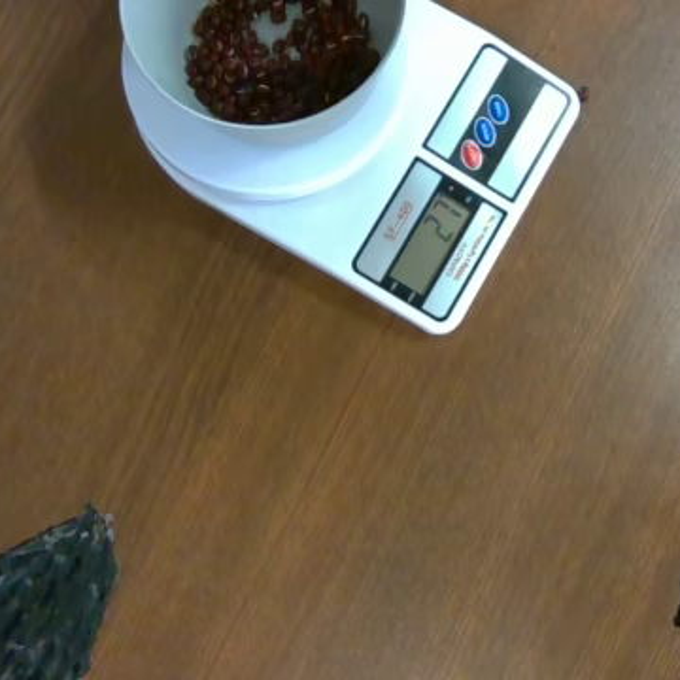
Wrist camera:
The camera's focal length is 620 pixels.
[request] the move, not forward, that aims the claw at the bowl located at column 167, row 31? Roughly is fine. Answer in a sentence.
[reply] The end effector points straight at the bowl after shifting 11 cm to the left and 8 cm up.
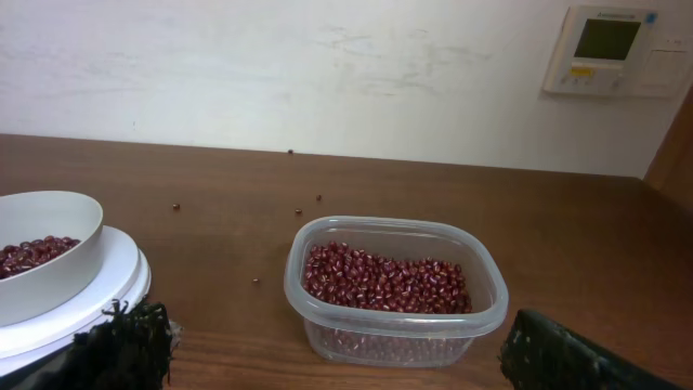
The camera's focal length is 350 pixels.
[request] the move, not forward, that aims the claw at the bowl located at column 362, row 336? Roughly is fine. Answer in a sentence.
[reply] The end effector points straight at the bowl located at column 362, row 336 after shifting 1 cm to the right and 12 cm down.
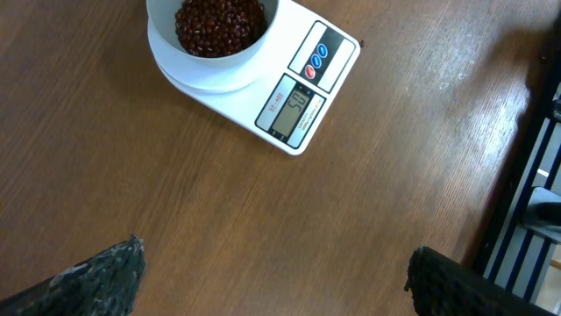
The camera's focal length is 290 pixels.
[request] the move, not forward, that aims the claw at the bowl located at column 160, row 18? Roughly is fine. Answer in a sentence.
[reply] The end effector points straight at the bowl after shifting 11 cm to the left and 7 cm up.
